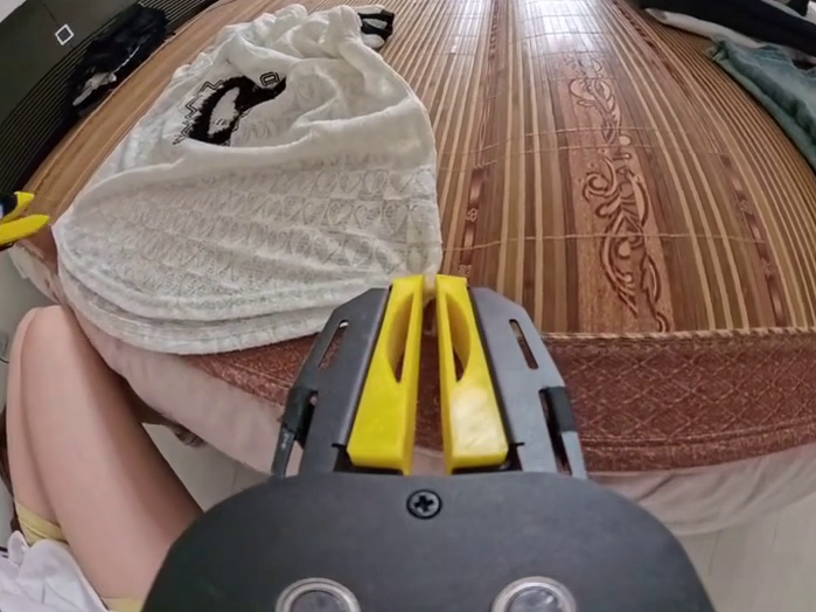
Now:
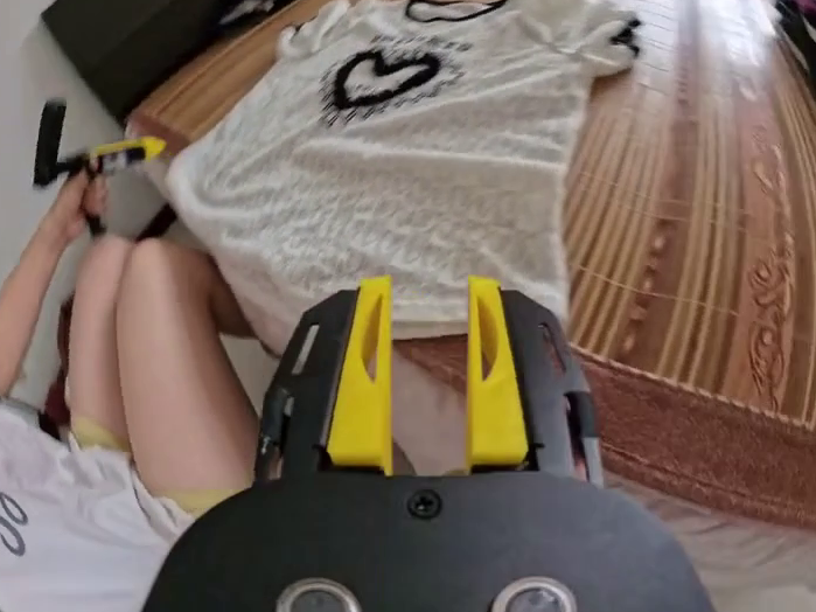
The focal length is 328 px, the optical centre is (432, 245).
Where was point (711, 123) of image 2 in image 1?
[519, 64]
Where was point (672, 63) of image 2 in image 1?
[483, 27]
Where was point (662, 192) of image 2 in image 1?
[474, 143]
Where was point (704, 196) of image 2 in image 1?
[518, 133]
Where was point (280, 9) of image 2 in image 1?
[126, 77]
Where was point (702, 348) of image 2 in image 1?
[544, 283]
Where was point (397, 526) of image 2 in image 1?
on the gripper
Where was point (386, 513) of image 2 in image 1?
on the gripper
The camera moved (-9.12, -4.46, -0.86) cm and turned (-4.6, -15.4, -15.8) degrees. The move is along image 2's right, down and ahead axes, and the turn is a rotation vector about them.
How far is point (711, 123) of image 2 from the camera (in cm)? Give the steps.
Same point in image 1: (519, 64)
Lens distortion: too large to triangulate
Estimated depth ≈ 31.3 cm
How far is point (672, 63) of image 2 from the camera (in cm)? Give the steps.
Same point in image 1: (483, 27)
Lens distortion: too large to triangulate
Estimated depth ≈ 39.5 cm
